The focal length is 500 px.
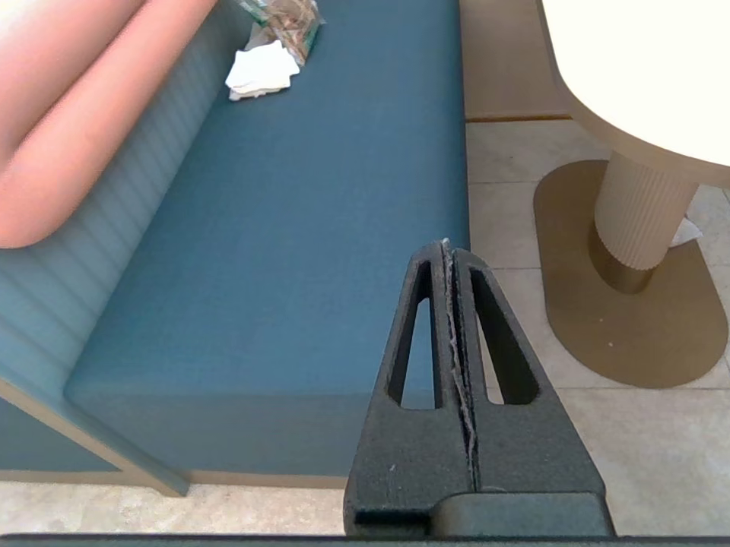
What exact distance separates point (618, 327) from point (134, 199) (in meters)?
0.946

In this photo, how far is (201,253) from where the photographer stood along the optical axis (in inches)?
28.10

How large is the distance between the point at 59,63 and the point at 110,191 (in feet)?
0.589

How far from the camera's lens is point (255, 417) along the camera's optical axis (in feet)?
2.024

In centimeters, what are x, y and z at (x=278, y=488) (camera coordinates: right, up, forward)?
(-15.9, -39.5, 91.0)

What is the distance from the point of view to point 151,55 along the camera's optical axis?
716 millimetres

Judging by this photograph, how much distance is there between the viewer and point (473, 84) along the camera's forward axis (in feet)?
4.975

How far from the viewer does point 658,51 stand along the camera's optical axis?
0.397 metres

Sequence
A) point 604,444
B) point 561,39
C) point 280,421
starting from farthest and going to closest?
point 604,444, point 280,421, point 561,39

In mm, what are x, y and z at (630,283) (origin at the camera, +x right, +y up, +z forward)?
(584, -22, 1047)

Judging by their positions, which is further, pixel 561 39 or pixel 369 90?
pixel 369 90

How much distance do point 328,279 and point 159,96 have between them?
43.9cm

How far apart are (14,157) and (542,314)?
0.946 meters

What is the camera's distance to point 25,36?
54.0 centimetres

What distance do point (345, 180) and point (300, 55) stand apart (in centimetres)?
42.7

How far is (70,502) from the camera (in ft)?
3.141

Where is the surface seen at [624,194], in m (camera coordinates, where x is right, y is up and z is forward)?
(0.509, 0.157, 0.936)

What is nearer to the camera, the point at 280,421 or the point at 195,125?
the point at 280,421

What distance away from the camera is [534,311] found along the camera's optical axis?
107.1 centimetres

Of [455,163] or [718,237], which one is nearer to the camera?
[455,163]

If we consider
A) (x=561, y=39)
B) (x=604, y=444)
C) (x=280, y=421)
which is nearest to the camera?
(x=561, y=39)

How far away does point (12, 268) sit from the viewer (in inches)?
21.76

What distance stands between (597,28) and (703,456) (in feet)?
2.607
